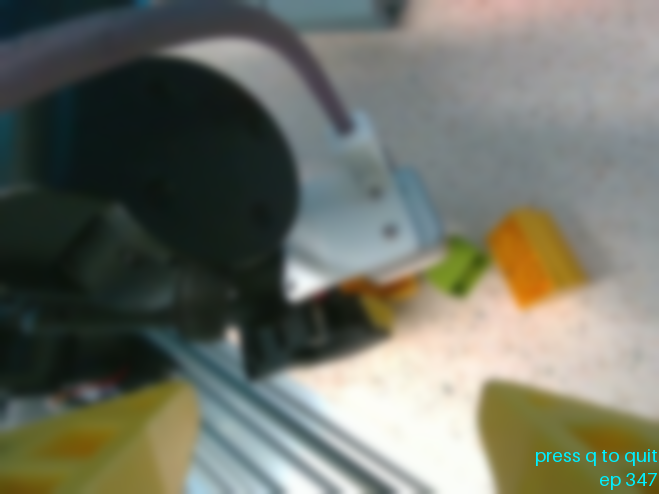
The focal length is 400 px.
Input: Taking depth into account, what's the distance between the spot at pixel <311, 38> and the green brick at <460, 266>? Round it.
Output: 0.28 m
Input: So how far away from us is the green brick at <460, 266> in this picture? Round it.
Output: 0.23 m
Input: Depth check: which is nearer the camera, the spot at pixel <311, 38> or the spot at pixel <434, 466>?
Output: The spot at pixel <434, 466>
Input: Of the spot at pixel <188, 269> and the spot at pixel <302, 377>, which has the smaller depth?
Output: The spot at pixel <188, 269>
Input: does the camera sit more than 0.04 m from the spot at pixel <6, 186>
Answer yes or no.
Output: Yes
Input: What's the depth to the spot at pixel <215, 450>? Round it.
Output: 0.36 m
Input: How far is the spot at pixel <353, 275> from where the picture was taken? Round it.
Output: 0.17 m
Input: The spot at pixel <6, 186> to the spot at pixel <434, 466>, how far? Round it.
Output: 0.26 m
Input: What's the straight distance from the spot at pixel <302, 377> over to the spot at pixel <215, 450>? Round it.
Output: 0.12 m
